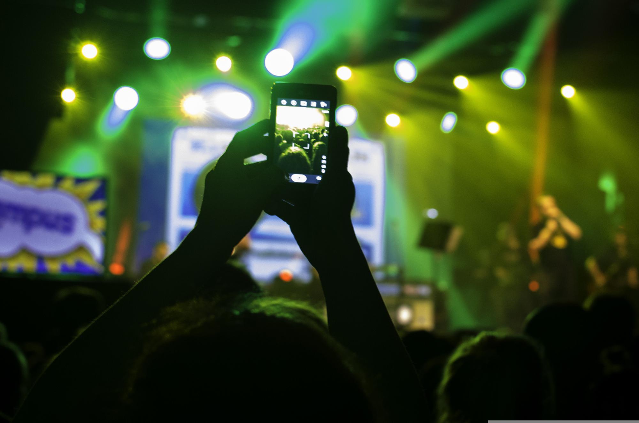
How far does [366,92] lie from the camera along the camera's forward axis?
24.6 ft

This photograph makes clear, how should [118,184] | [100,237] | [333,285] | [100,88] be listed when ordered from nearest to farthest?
[333,285] < [100,88] < [100,237] < [118,184]

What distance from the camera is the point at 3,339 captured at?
2453 millimetres

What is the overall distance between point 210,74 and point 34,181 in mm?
2937

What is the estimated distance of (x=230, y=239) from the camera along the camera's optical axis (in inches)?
29.3

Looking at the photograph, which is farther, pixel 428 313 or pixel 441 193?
pixel 441 193

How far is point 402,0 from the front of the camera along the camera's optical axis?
5387 millimetres

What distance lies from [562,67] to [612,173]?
2400mm

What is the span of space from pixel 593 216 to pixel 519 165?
139 cm

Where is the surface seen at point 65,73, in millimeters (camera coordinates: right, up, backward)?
(-1743, 948, -3832)

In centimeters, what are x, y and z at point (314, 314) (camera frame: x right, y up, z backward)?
(-1, -14, -73)

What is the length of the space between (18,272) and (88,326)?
7.48 metres

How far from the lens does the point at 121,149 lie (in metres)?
8.98

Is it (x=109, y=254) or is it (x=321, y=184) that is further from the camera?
(x=109, y=254)

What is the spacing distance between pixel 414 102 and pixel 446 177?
90.5 inches

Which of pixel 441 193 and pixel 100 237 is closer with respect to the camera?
pixel 100 237

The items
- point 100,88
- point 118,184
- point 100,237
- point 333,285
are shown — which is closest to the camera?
point 333,285

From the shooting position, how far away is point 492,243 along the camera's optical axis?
9.64 metres

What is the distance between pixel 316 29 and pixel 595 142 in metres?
4.78

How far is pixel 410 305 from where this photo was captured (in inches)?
303

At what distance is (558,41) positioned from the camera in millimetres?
6074

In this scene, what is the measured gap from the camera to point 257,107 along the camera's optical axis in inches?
330

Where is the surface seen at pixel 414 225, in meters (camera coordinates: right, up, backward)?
(1.68, -0.26, -9.93)
